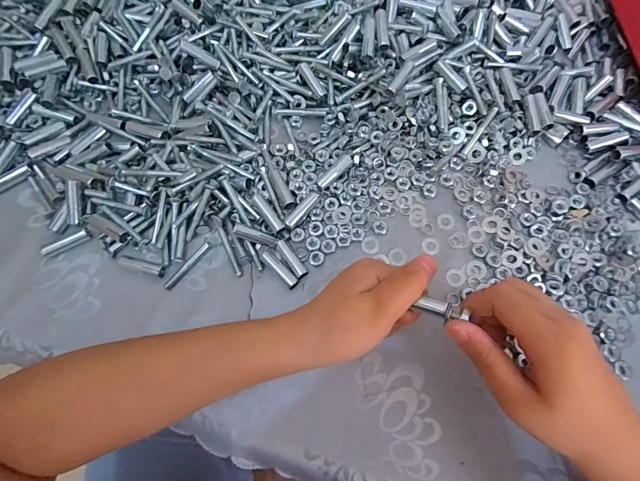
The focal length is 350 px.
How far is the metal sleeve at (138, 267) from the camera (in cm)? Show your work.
Edges: (117, 259), (165, 271)
True size ~ 4.3 cm
Size in pixels = sqrt((165 - 117)**2 + (271 - 259)**2) = 49 px
Depth = focal length * true size / size in pixels = 350 * 4.3 / 49 = 30.7 cm
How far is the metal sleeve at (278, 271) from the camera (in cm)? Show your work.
Edges: (262, 252), (295, 285)
True size ~ 4.1 cm
Size in pixels = sqrt((295 - 262)**2 + (285 - 252)**2) = 47 px
Depth = focal length * true size / size in pixels = 350 * 4.1 / 47 = 30.5 cm
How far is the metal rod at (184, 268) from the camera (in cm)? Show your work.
Edges: (210, 242), (165, 289)
True size ~ 5.7 cm
Size in pixels = sqrt((210 - 165)**2 + (289 - 242)**2) = 65 px
Depth = focal length * true size / size in pixels = 350 * 5.7 / 65 = 30.7 cm
